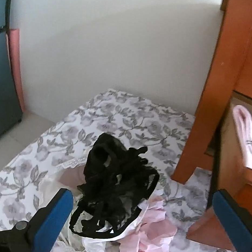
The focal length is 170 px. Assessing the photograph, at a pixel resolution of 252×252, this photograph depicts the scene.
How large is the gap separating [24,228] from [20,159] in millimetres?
452

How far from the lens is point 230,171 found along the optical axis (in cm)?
15.9

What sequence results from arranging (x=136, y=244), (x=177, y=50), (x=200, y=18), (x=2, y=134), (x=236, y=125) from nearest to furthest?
(x=236, y=125) → (x=136, y=244) → (x=200, y=18) → (x=177, y=50) → (x=2, y=134)

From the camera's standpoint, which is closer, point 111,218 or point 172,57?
point 111,218

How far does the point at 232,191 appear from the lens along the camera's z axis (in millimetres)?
111

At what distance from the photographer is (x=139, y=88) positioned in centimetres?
75.3

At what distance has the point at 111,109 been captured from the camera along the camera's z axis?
0.648 meters

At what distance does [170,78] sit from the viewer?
0.659 metres

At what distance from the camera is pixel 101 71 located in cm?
80.5

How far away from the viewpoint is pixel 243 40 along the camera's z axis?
18.1 cm

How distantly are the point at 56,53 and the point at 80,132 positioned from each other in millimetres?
641

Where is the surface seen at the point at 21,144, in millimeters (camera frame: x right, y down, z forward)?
(-786, 115, 1057)

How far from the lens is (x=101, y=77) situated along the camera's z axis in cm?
82.2

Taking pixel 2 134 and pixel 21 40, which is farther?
pixel 2 134

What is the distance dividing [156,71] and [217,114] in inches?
18.15

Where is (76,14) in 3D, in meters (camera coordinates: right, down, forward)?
(-0.269, -0.578, 0.688)

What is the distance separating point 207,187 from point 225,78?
0.973ft

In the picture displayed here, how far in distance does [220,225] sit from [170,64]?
616 millimetres

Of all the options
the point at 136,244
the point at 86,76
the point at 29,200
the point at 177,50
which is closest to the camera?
the point at 136,244

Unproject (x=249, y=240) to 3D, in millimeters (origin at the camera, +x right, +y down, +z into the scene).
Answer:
(56, 52, 46)

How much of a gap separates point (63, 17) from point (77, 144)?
2.406 ft

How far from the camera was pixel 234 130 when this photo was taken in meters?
0.199
